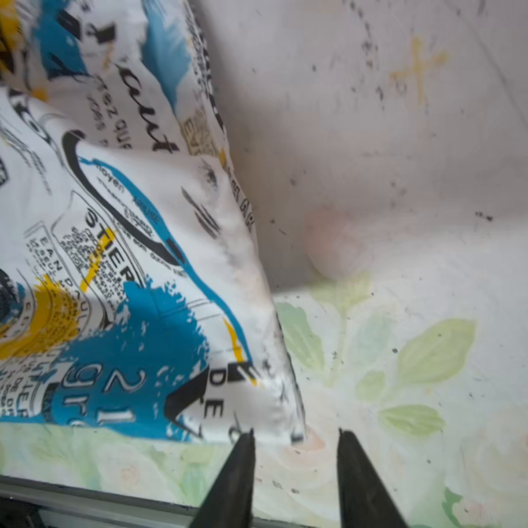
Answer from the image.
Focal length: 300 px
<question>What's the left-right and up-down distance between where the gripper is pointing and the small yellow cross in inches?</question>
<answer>right by 2.4 in, up by 4.3 in</answer>
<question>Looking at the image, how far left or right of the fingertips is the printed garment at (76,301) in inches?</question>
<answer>left by 5.2 in</answer>
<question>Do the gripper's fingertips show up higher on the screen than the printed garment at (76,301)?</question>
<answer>no</answer>
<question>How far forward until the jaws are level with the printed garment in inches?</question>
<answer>around 3.8 in</answer>
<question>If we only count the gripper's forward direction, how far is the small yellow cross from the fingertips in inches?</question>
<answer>around 4.2 in</answer>
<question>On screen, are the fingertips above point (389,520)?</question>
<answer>yes</answer>
